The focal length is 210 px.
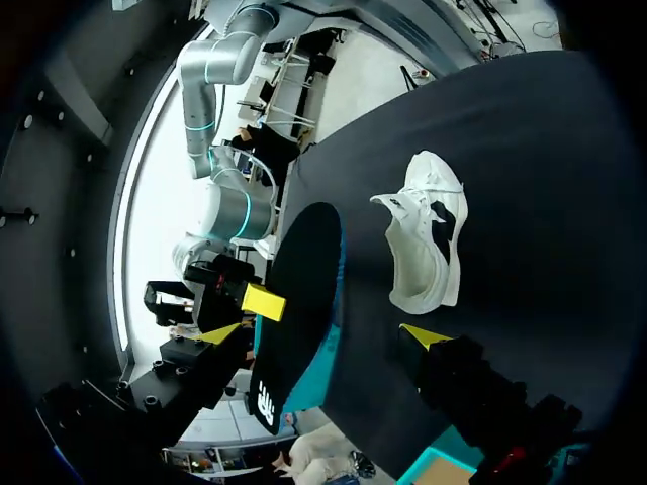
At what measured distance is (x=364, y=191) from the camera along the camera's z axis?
54.9 centimetres

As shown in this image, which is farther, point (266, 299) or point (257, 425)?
point (257, 425)

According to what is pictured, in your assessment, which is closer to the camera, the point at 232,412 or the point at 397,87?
the point at 397,87

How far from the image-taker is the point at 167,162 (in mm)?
2425

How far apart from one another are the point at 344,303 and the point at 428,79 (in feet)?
3.826

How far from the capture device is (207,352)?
0.064 metres

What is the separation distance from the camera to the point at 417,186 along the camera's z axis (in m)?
0.313

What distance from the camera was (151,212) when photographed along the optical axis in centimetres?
239.7

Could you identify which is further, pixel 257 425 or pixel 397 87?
pixel 257 425

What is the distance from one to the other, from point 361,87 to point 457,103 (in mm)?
2161

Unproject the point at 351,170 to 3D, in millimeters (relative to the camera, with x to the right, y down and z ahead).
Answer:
(89, -233, 609)

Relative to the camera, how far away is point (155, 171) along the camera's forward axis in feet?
7.697

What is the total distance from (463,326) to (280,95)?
13.719 ft

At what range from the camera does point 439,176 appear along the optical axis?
30.3cm

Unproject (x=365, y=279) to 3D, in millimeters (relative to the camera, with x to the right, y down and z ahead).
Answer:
(106, 77, 508)

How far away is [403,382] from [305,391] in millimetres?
308

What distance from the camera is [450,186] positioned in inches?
11.71

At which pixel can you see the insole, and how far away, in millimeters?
(298, 304), 165 millimeters
